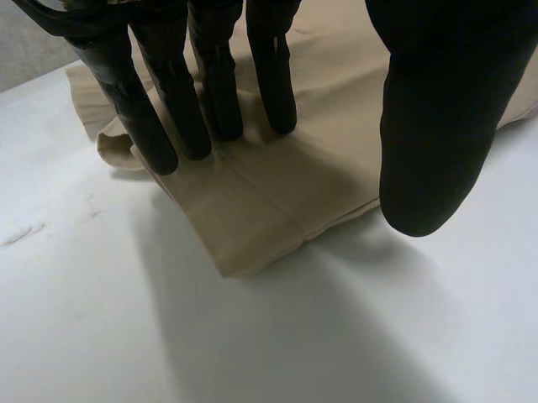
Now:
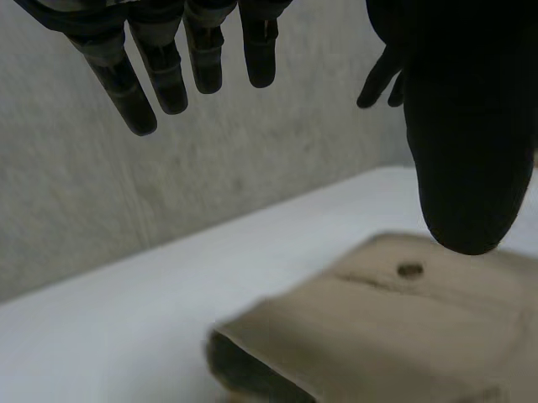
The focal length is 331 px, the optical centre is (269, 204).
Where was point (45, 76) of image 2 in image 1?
out of view
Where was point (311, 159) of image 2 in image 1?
out of view
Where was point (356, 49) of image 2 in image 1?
out of view
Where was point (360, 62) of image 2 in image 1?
out of view
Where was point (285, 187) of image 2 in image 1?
out of view
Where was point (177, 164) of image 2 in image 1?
out of view
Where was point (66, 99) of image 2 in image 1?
out of view
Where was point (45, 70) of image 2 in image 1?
out of view
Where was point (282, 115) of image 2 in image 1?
out of view
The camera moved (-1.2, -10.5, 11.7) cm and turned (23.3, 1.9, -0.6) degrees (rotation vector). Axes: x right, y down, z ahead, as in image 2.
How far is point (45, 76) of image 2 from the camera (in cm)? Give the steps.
Same point in image 1: out of view, so can't triangulate
Depth ~ 52.6 cm
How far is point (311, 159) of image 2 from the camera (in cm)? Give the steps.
Same point in image 1: out of view, so can't triangulate
Depth ~ 80.6 cm
